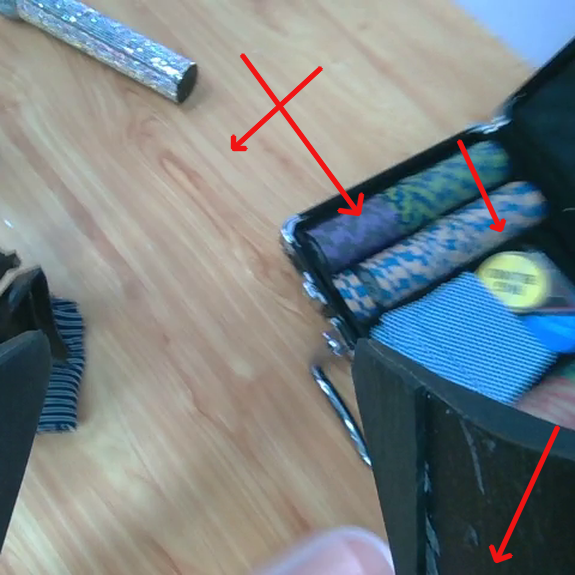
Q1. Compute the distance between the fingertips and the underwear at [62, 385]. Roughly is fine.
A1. Looks like 0.27 m.

